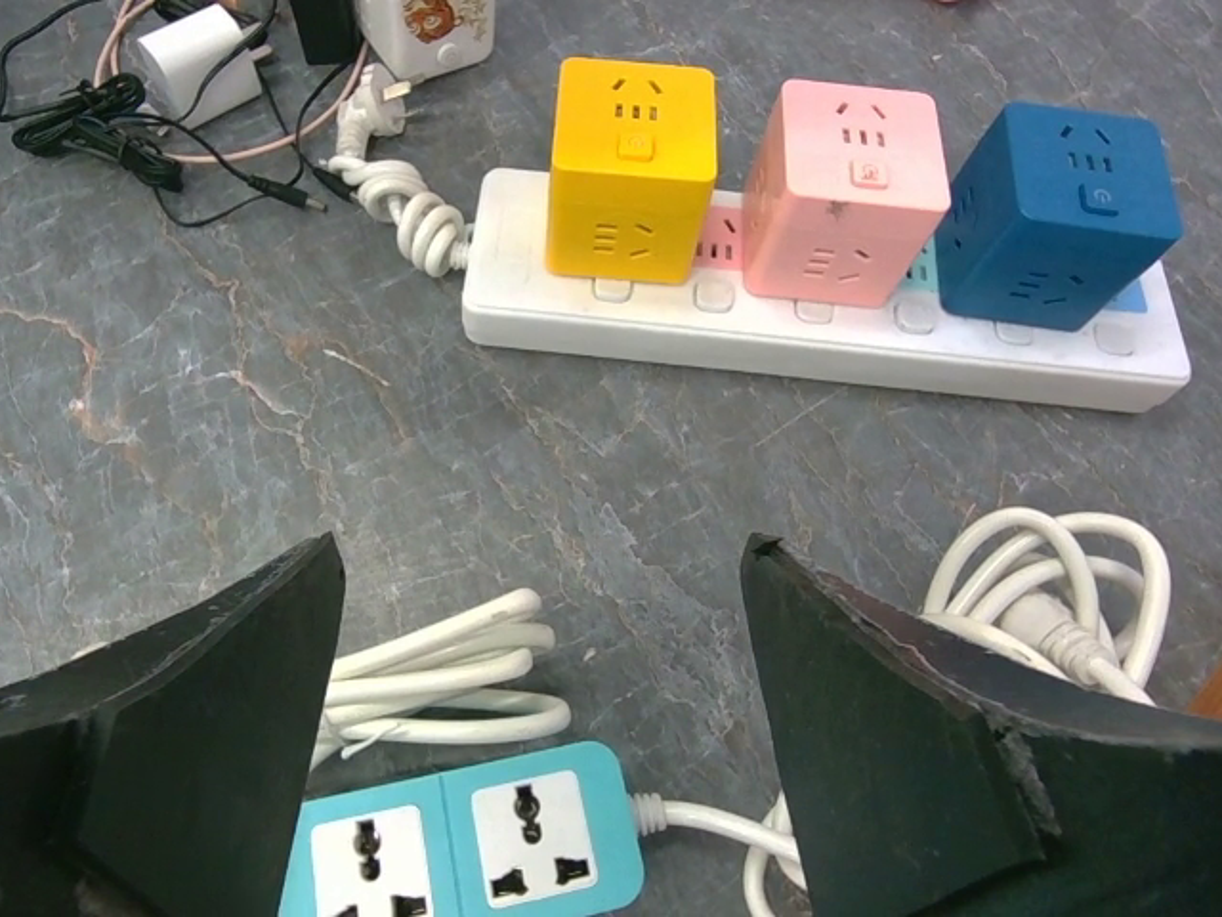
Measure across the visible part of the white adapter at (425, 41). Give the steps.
Real span ≈ 6.1 cm
Edge pixels: (369, 41), (491, 41)
Span in the image = 491 − 369 = 122 px
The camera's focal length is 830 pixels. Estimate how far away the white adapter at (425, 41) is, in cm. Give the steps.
Distance = focal length × real span / span in the image = 830 × 6.1 / 122 = 41.5 cm
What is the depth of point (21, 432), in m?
0.335
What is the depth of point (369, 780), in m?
0.284
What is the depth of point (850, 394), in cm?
35.7
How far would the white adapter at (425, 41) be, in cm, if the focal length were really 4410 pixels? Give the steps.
Distance = focal length × real span / span in the image = 4410 × 6.1 / 122 = 220.5 cm
